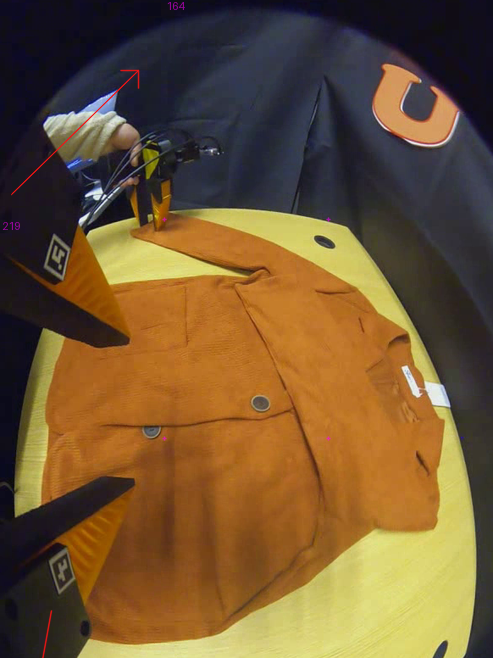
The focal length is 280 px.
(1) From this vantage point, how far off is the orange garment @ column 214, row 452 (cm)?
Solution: 24.5
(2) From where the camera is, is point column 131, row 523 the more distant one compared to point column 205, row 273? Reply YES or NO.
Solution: NO
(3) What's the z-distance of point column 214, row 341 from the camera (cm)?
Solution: 34.2
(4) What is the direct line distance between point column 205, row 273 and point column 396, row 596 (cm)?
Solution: 56.9
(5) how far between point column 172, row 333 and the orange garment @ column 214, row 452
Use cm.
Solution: 17.2
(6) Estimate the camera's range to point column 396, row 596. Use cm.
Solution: 14.8
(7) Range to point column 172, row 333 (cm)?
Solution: 34.8
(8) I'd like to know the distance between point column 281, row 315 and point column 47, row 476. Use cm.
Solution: 40.3
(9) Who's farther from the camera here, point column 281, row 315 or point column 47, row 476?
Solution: point column 281, row 315
